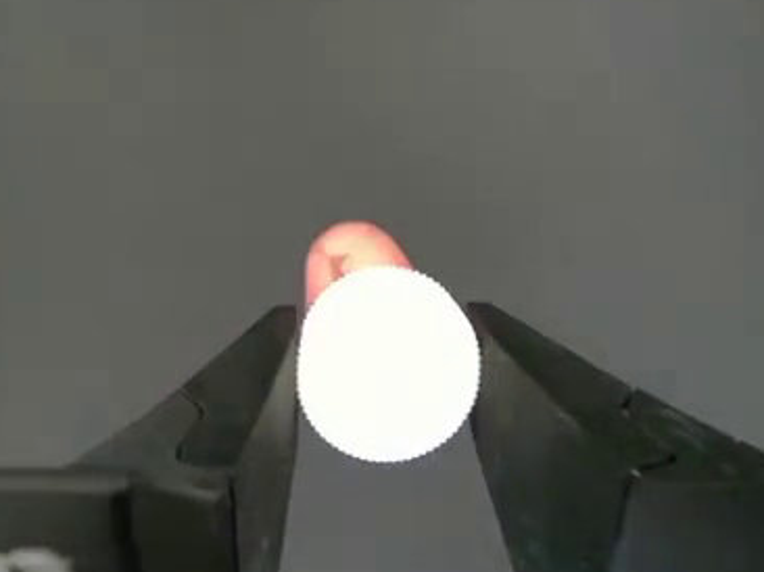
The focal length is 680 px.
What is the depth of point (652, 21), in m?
0.263
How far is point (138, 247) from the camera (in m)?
0.306
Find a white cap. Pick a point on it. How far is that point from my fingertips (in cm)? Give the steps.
Where the fingertips would meet: at (377, 331), depth: about 10.9 cm
White cap: at (389, 353), depth: about 9.6 cm
Forward = object depth - fingertip depth = 9.6 - 10.9 = -1.3 cm
Right of the fingertips: about 0.0 cm
Down from the fingertips: about 0.1 cm
Total distance = sqrt(forward^2 + right^2 + down^2) = sqrt((-1.3)^2 + 0.0^2 + 0.1^2) = 1.3 cm
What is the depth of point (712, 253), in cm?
26.3
